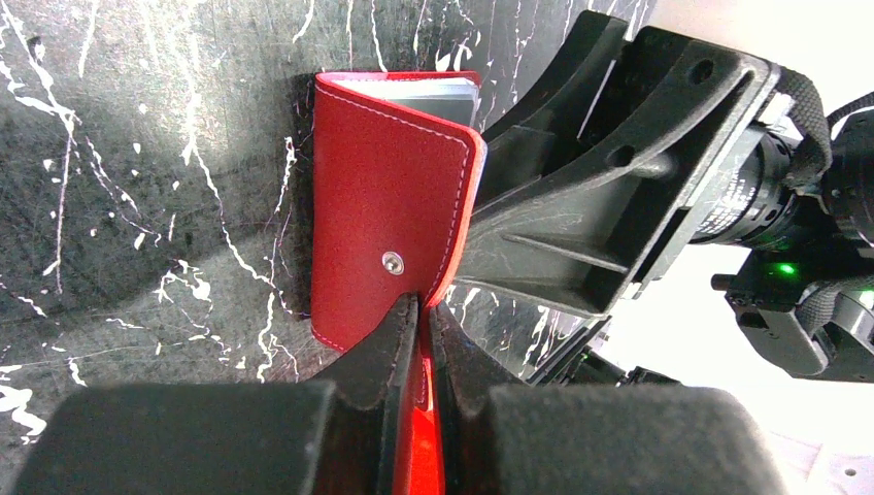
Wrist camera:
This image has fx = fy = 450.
[request] How far forward until the jaws are level with the round snap button (cm)? Just the number.
[reply] 0.9
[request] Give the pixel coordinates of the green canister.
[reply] no green canister visible
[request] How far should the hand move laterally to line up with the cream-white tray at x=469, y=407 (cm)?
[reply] not found
